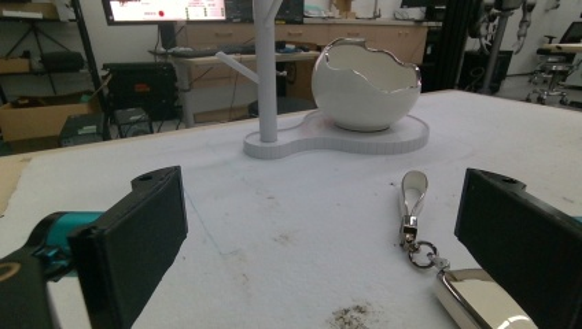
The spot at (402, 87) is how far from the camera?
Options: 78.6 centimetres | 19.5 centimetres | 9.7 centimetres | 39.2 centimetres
39.2 centimetres
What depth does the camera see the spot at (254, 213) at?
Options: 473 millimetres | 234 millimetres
234 millimetres
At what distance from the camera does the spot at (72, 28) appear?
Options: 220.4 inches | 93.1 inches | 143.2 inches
93.1 inches
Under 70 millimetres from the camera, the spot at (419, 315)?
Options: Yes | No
No
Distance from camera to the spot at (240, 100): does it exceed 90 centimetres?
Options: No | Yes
Yes
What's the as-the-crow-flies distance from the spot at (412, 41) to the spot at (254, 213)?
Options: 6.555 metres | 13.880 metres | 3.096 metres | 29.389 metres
3.096 metres
